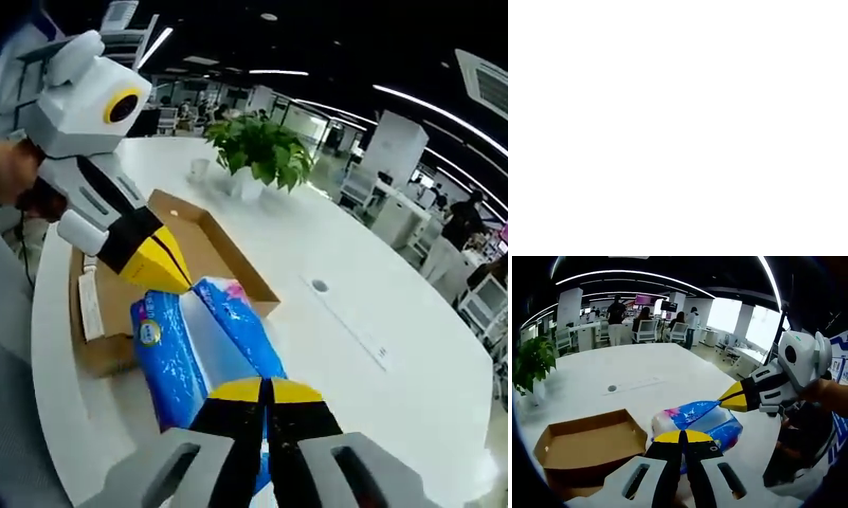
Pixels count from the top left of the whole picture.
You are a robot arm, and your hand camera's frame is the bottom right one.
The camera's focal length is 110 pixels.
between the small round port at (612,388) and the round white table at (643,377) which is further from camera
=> The round white table, it's more distant.
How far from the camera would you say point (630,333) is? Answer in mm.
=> Somewhere near 2499 millimetres.
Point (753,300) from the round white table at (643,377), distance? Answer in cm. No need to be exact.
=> Best guess: 519 centimetres.
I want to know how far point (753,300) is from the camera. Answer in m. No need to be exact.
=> I'd say 3.00 metres.
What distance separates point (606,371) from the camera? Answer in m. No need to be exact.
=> 0.48 metres or so.
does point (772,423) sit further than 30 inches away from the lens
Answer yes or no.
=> no
